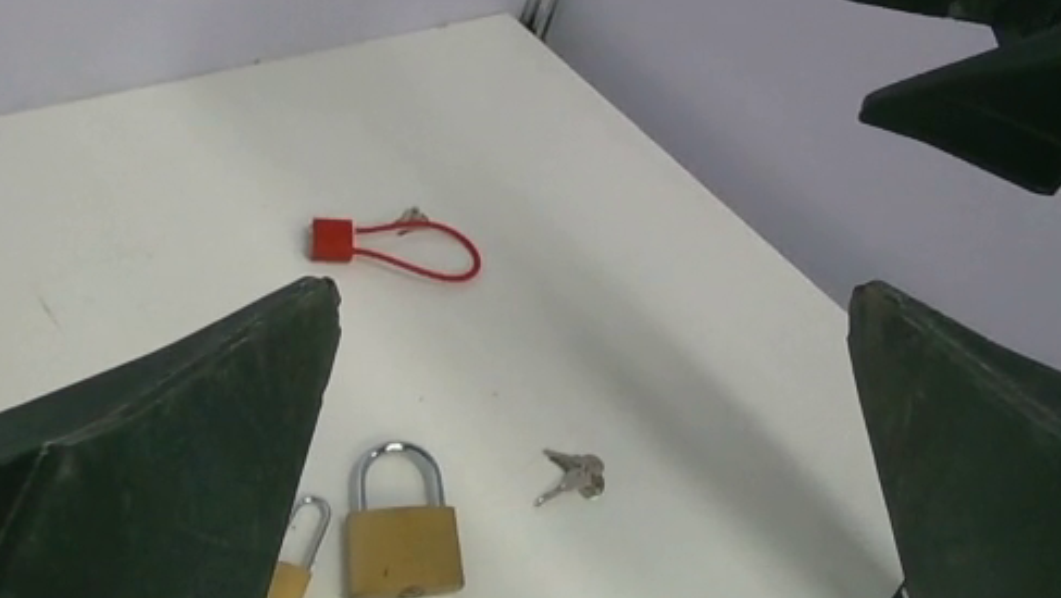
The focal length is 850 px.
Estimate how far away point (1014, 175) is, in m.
0.329
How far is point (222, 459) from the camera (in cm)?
10.5
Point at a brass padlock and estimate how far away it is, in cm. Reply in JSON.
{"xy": [403, 549], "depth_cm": 49.8}
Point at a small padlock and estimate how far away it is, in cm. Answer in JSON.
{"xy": [292, 592], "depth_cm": 46.5}
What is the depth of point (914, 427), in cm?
11.9
